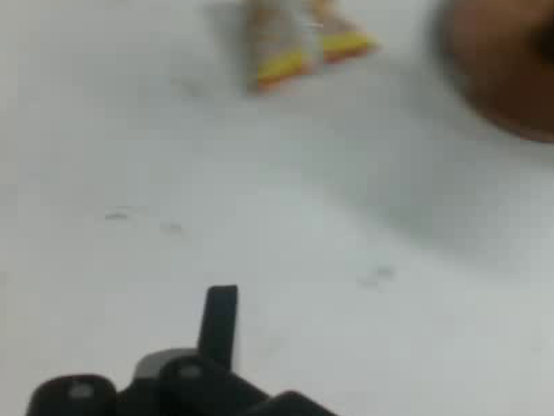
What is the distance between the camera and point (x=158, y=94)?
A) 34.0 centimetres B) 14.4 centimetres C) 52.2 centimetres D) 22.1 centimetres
C) 52.2 centimetres
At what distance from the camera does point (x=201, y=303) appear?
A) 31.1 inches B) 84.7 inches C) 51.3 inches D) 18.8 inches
D) 18.8 inches
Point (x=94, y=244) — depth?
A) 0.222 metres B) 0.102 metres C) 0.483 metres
C) 0.483 metres
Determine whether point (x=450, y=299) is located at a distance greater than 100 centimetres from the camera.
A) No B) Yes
A) No
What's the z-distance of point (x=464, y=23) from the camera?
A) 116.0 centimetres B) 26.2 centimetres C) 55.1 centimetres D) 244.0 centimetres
C) 55.1 centimetres
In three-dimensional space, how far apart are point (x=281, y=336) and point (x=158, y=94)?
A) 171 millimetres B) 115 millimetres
A) 171 millimetres
